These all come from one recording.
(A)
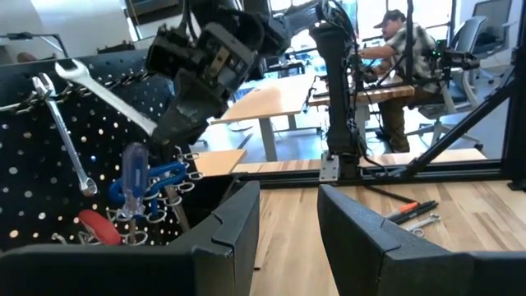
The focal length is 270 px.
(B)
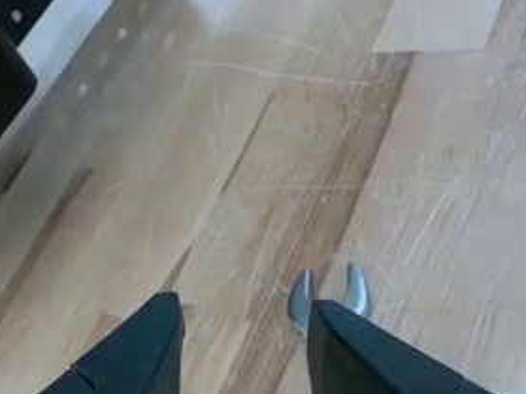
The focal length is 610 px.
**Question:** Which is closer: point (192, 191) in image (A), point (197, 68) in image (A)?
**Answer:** point (197, 68) in image (A)

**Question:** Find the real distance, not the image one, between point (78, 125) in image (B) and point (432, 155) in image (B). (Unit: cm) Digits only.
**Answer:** 19

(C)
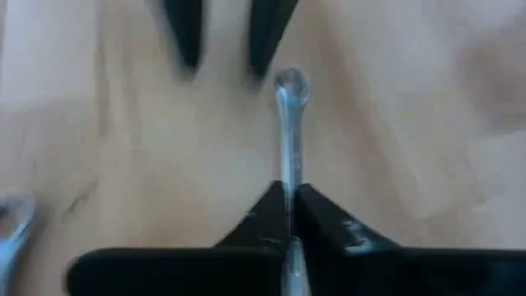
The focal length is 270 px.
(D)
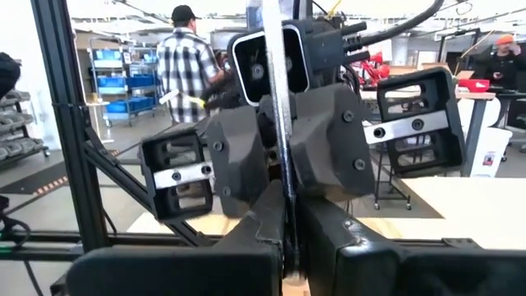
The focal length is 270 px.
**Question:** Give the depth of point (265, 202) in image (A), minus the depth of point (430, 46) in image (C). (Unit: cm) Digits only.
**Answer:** 60

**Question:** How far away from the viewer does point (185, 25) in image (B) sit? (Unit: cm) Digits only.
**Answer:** 33

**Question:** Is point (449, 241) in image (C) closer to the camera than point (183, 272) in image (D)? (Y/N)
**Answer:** N

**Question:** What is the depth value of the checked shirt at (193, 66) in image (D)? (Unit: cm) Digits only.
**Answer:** 218

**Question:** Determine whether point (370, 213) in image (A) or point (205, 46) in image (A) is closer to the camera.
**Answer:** point (370, 213) in image (A)

